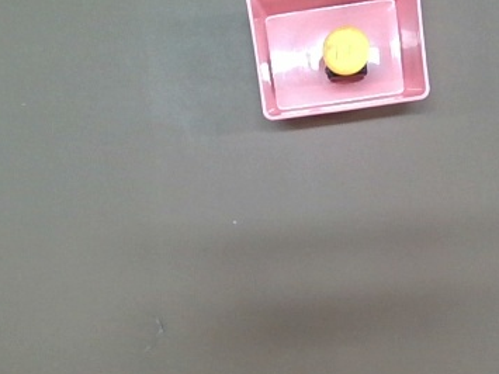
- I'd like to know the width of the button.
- ~0.037 m
